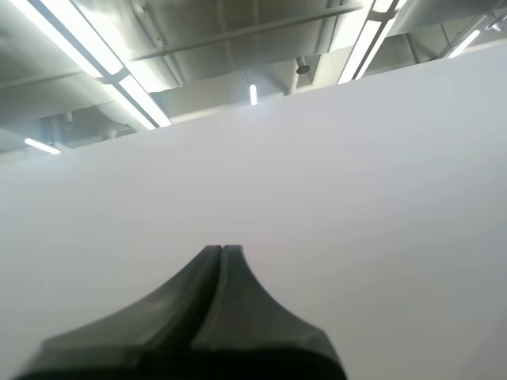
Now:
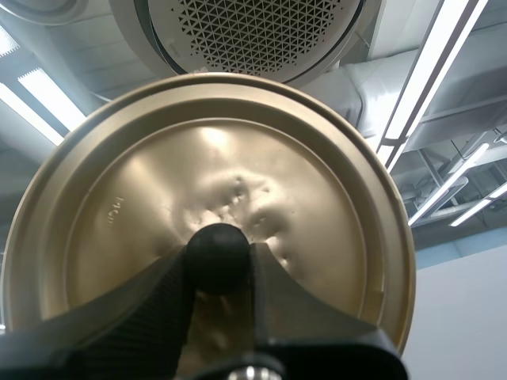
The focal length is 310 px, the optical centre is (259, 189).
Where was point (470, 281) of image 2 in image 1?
[424, 86]
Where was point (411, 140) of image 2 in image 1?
[400, 19]
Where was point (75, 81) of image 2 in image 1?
out of view
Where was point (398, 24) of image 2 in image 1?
out of view
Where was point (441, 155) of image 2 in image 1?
[428, 48]
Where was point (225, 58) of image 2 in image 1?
out of view
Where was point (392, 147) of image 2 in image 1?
[379, 23]
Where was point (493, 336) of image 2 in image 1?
[434, 133]
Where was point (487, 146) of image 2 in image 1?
[478, 33]
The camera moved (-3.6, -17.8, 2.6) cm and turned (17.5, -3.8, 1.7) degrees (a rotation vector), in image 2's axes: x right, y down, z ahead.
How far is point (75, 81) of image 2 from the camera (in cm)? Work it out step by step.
Match in image 1: out of view, so can't triangulate
Depth ≈ 200.6 cm
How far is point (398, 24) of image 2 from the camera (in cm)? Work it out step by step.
Match in image 1: out of view, so can't triangulate
Depth ≈ 200.8 cm
